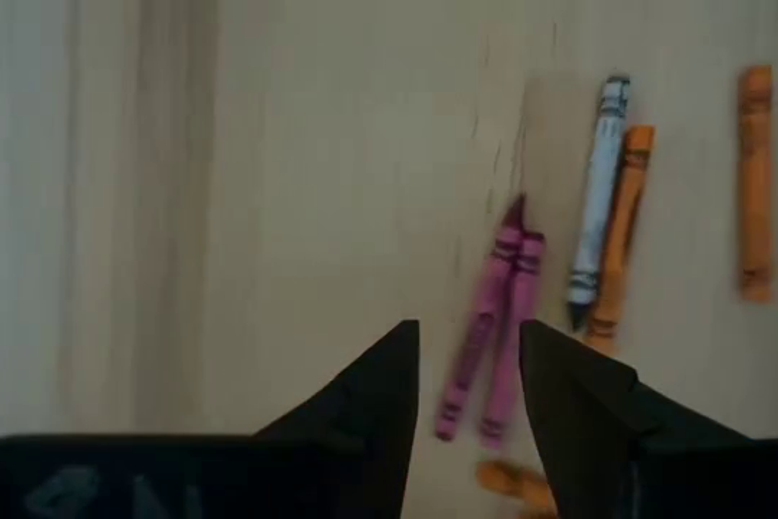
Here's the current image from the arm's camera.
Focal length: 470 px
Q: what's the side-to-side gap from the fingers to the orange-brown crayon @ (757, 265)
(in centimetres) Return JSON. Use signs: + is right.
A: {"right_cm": 10.4}
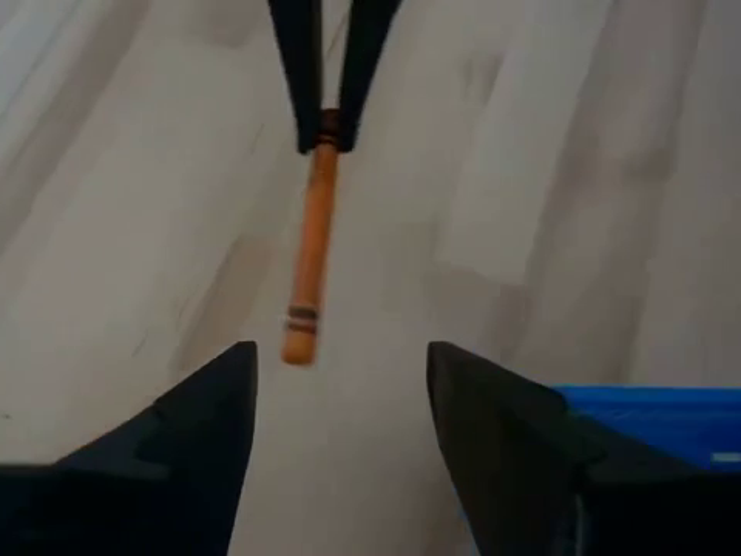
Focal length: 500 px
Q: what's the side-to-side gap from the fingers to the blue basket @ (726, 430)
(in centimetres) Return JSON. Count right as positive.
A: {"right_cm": 13.3}
